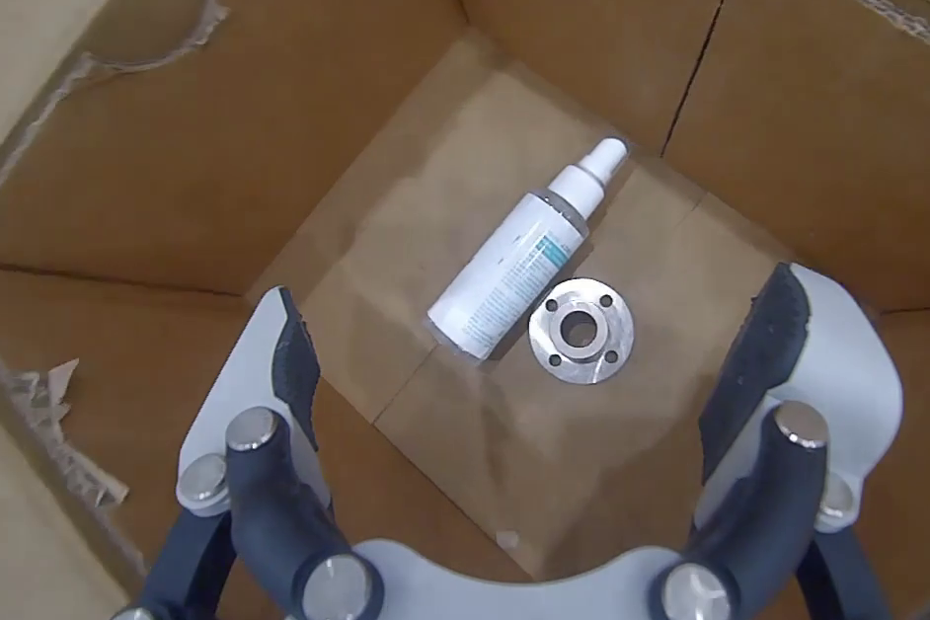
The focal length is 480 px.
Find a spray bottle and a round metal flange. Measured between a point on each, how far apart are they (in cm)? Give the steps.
Spray bottle: at (515, 256), depth ≈ 23.4 cm
Round metal flange: at (583, 329), depth ≈ 26.1 cm
Difference across the image ≈ 5.3 cm
Depth difference = 26.1 - 23.4 = 2.7 cm
Straight-line distance = sqrt(difference across the image^2 + depth difference^2) = sqrt(5.3^2 + 2.7^2) = 5.9 cm
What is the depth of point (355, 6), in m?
0.214
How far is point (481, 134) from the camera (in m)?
0.283
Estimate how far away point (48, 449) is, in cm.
12.5
